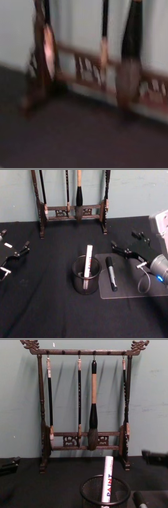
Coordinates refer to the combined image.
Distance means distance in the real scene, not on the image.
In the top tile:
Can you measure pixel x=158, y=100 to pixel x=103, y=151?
Close to 99 mm.
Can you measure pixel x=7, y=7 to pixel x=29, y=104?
Close to 194 mm.
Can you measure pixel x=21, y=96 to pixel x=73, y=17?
Close to 151 mm.
